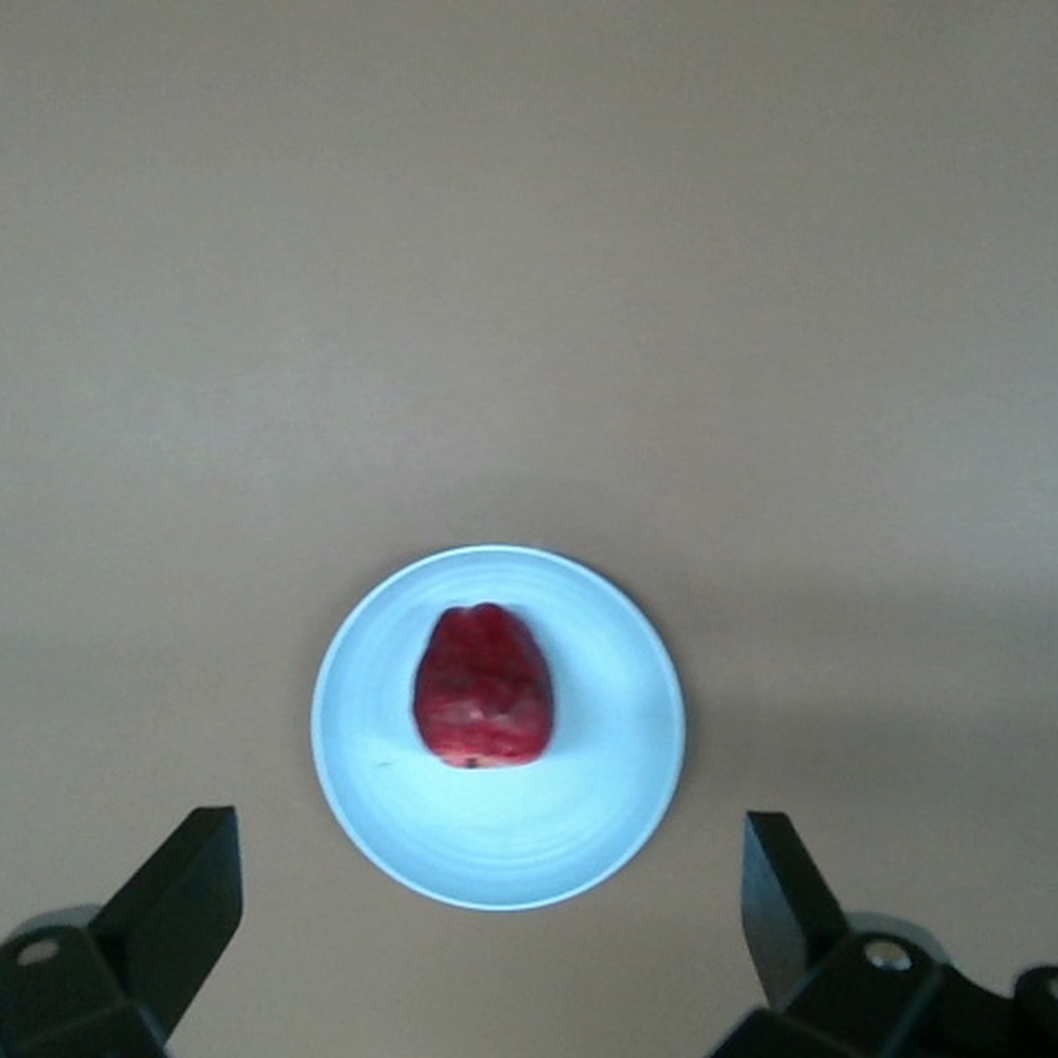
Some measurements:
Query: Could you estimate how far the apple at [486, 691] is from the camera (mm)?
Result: 411 mm.
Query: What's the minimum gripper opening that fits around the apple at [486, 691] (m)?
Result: 0.066 m.
